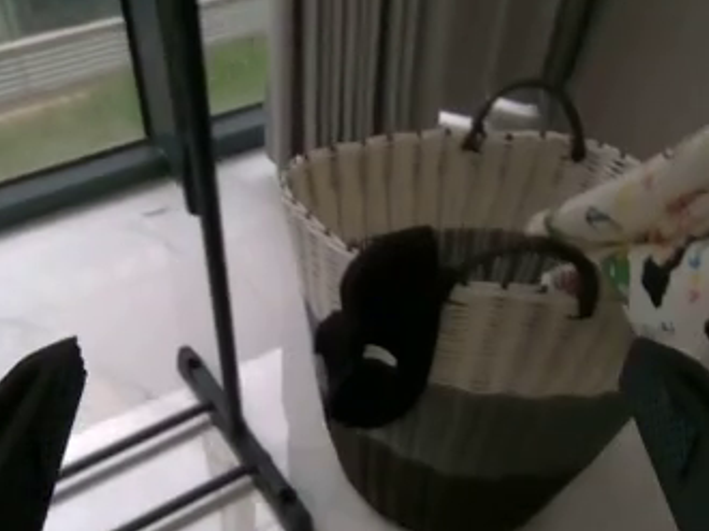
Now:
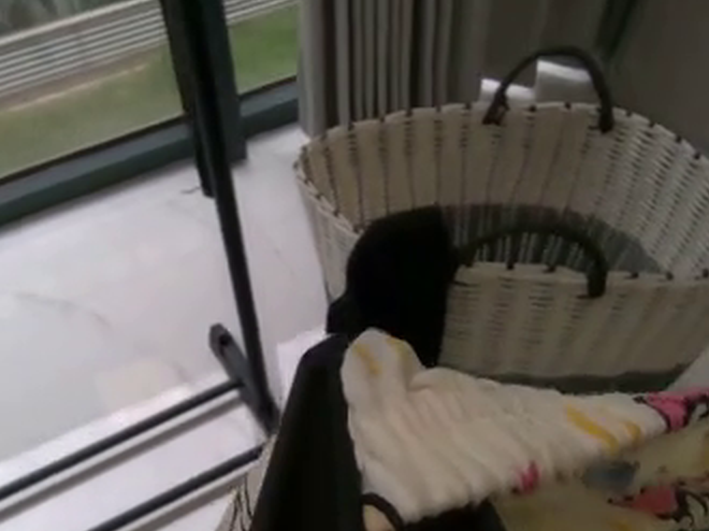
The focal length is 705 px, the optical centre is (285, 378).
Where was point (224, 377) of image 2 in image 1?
[193, 400]
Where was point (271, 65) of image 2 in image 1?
[238, 92]
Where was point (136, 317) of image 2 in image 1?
[102, 339]
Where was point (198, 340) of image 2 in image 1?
[164, 363]
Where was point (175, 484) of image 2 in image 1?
[147, 510]
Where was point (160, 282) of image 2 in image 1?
[125, 305]
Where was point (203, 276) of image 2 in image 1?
[170, 299]
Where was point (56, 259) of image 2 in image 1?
[17, 279]
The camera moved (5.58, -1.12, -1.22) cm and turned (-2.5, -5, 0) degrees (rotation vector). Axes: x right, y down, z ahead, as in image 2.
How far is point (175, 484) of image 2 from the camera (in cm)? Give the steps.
Match in image 1: (147, 510)
Lens distortion: small
Without the rotation = (147, 510) rotated by (2.5, 5, 0) degrees = (211, 477)
Parallax in x = 211 − 175 = 36 px
Pixels from centre = 211 − 285 = -74 px
Depth = (focal length × move right − pixels from centre × move ahead) / parallax = (705 × 5.58 − (-74) × (-1.22)) / 36 = (3933.9 − 90.28) / 36 = 3843.62 / 36 = 106.8 cm
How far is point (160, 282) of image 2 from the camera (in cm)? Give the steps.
Match in image 1: (125, 305)
Lens distortion: small
Without the rotation = (125, 305) rotated by (2.5, 5, 0) degrees = (188, 275)
Parallax in x = 188 − 160 = 28 px
Pixels from centre = 188 − 285 = -97 px
Depth = (focal length × move right − pixels from centre × move ahead) / parallax = (705 × 5.58 − (-97) × (-1.22)) / 28 = (3933.9 − 118.34) / 28 = 3815.56 / 28 = 136.3 cm
